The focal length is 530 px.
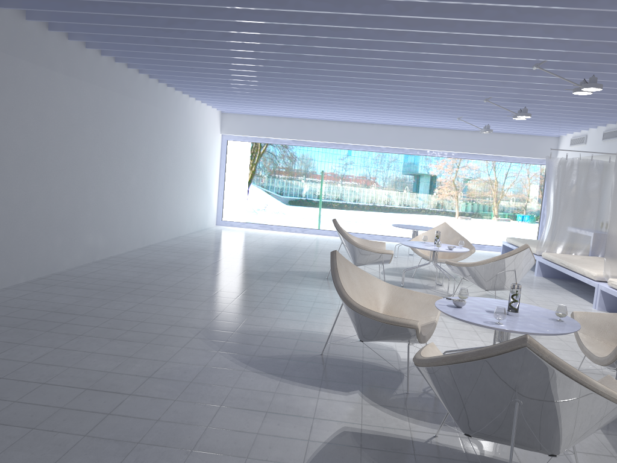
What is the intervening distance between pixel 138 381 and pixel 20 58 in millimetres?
3436

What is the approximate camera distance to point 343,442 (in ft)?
8.42

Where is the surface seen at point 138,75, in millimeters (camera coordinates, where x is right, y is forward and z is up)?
(-2323, 7292, 2134)

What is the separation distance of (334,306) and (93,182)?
3.30 metres

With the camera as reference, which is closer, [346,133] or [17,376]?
[17,376]

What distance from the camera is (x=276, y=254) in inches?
330

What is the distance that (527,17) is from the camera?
377 centimetres

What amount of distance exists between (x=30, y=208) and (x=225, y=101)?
5.09 meters

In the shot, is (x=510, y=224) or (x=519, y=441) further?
(x=510, y=224)

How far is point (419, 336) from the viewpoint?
3159 mm

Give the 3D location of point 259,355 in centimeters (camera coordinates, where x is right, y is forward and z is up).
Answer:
(-33, 367, -86)

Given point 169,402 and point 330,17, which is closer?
point 169,402

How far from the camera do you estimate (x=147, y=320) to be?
4.29 metres

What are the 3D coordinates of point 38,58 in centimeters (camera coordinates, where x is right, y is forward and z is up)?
(-258, 511, 166)

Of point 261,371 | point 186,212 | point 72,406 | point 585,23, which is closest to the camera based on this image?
point 72,406

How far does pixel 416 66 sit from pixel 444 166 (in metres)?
7.58

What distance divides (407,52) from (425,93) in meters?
2.14

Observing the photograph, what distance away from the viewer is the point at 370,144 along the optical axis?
1122 centimetres

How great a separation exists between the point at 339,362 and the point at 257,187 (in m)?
9.99

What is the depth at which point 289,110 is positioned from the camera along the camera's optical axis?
10.3m

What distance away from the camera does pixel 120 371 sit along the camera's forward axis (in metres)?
3.21

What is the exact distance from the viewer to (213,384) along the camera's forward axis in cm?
313

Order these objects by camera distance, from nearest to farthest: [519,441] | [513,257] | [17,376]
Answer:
[519,441]
[17,376]
[513,257]
